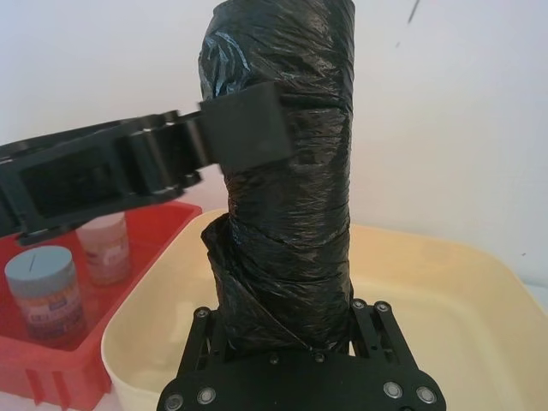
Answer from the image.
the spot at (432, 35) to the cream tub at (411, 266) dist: 268 millimeters
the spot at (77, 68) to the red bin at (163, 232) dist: 255 millimeters
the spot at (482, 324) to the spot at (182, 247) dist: 346 millimeters
